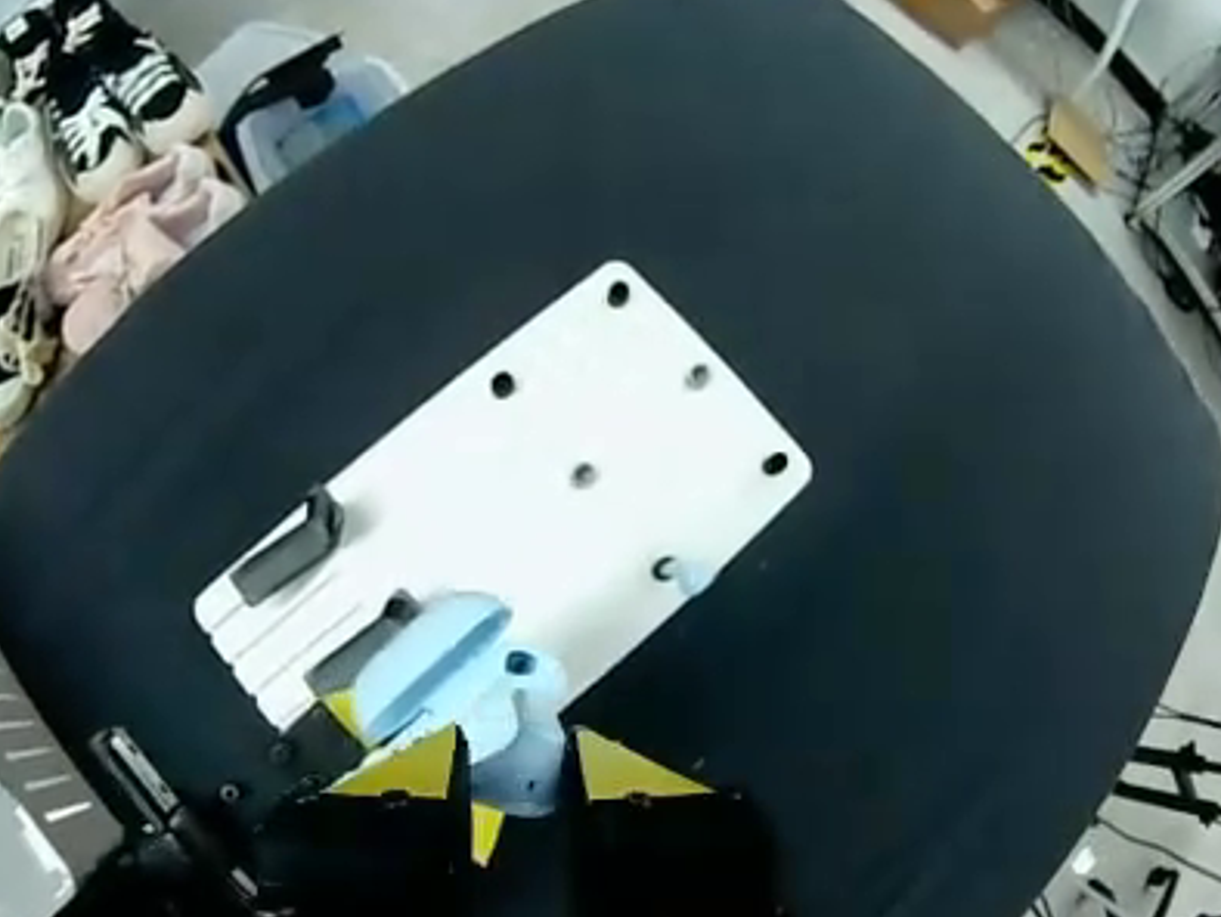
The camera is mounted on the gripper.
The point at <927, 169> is 0 millimetres above the table.
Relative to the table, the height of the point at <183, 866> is 170 millimetres.
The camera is 325 millimetres above the table.
